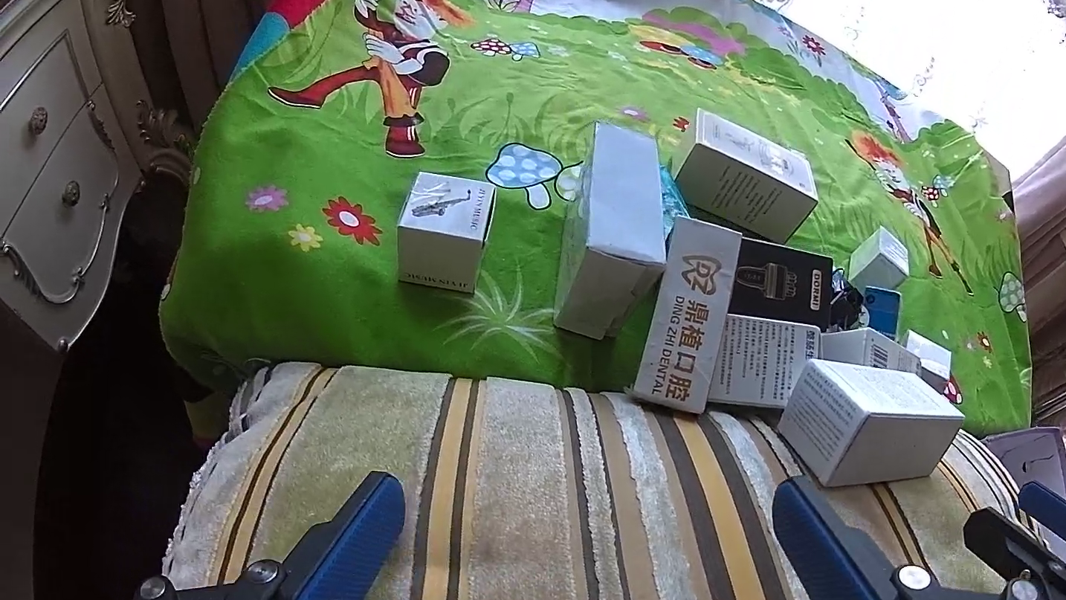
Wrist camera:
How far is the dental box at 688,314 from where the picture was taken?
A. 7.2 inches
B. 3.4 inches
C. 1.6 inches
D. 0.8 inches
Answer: A
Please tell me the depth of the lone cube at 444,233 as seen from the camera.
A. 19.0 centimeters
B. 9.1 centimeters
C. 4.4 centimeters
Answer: A
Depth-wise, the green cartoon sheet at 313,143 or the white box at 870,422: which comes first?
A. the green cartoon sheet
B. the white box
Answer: B
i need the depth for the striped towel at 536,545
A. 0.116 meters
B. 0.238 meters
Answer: A
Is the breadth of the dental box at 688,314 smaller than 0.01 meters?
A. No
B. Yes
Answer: A
